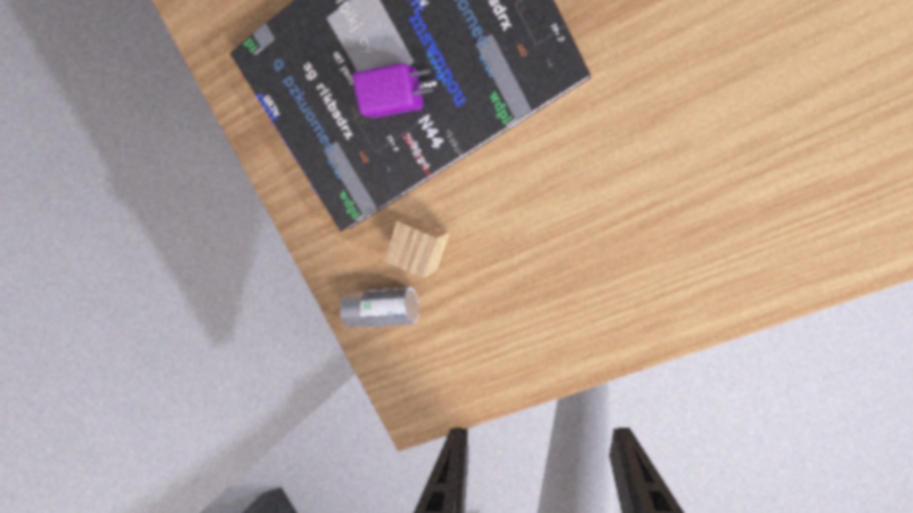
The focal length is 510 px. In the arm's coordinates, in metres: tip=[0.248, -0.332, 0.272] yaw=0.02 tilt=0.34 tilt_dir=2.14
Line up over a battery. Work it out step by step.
Battery: at (380, 308)
Going straight down, the gripper lands at: (580, 249)
Gap right in the image ~ -0.169 m
Gap up in the image ~ -0.052 m
Image right, in the arm's axes = (cos(yaw), sin(yaw)) = (cos(0.02), sin(0.02)) = (1.000, 0.020)
Image up, in the arm's axes = (-sin(yaw), cos(yaw)) = (-0.020, 1.000)
Move = gap right * image right + gap up * image up = -0.169 * (1.000, 0.020) + (-0.052) * (-0.020, 1.000) = (-0.168, -0.055) m
New position = tip + move = (0.248, -0.332) + (-0.168, -0.055) = (0.080, -0.387) m
Distance to move = sqrt((-0.168)**2 + (-0.055)**2) = 0.177 m
Lined up already (within 0.02 m)? 0.177 >= 0.02, so no
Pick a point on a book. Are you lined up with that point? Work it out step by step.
Book: at (423, 21)
Going straight down, the gripper lands at: (580, 249)
Gap right in the image ~ -0.125 m
Gap up in the image ~ 0.171 m
Image right, in the arm's axes = (cos(yaw), sin(yaw)) = (cos(0.02), sin(0.02)) = (1.000, 0.020)
Image up, in the arm's axes = (-sin(yaw), cos(yaw)) = (-0.020, 1.000)
Move = gap right * image right + gap up * image up = -0.125 * (1.000, 0.020) + 0.171 * (-0.020, 1.000) = (-0.128, 0.169) m
New position = tip + move = (0.248, -0.332) + (-0.128, 0.169) = (0.120, -0.163) m
Distance to move = sqrt((-0.128)**2 + 0.169**2) = 0.212 m
Lined up (within 0.02 m)? 0.212 >= 0.02, so no
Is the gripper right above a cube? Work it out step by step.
Cube: at (416, 246)
Going straight down, the gripper lands at: (580, 249)
Gap right in the image ~ -0.132 m
Gap up in the image ~ 0.004 m
Image right, in the arm's axes = (cos(yaw), sin(yaw)) = (cos(0.02), sin(0.02)) = (1.000, 0.020)
Image up, in the arm's axes = (-sin(yaw), cos(yaw)) = (-0.020, 1.000)
Move = gap right * image right + gap up * image up = -0.132 * (1.000, 0.020) + 0.004 * (-0.020, 1.000) = (-0.132, 0.001) m
New position = tip + move = (0.248, -0.332) + (-0.132, 0.001) = (0.116, -0.331) m
Distance to move = sqrt((-0.132)**2 + 0.001**2) = 0.132 m
Lined up (within 0.02 m)? 0.132 >= 0.02, so no
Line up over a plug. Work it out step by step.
Plug: at (391, 90)
Going straight down, the gripper lands at: (580, 249)
Gap right in the image ~ -0.142 m
Gap up in the image ~ 0.121 m
Image right, in the arm's axes = (cos(yaw), sin(yaw)) = (cos(0.02), sin(0.02)) = (1.000, 0.020)
Image up, in the arm's axes = (-sin(yaw), cos(yaw)) = (-0.020, 1.000)
Move = gap right * image right + gap up * image up = -0.142 * (1.000, 0.020) + 0.121 * (-0.020, 1.000) = (-0.144, 0.118) m
New position = tip + move = (0.248, -0.332) + (-0.144, 0.118) = (0.104, -0.214) m
Distance to move = sqrt((-0.144)**2 + 0.118**2) = 0.186 m
Lined up already (within 0.02 m)? 0.186 >= 0.02, so no
